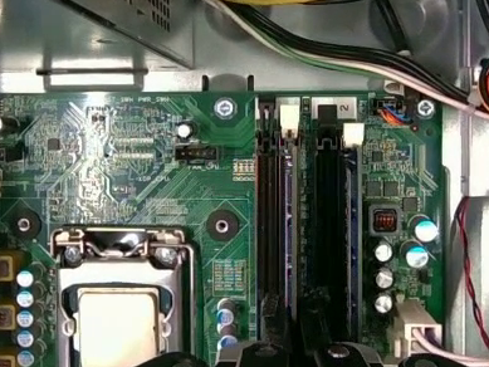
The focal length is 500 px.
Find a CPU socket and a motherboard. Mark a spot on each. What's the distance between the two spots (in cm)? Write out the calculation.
CPU socket: at (125, 279), depth ≈ 18.0 cm
Motherboard: at (59, 240), depth ≈ 18.3 cm
Offset across the image ≈ 2.8 cm
Depth offset = 18.3 − 18.0 = 0.3 cm
Distance = √(offset across the image² + depth offset²) = √(2.8² + 0.3²) = 2.8 cm
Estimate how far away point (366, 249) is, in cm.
17.3
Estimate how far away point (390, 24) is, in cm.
18.8
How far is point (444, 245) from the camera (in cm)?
18.7
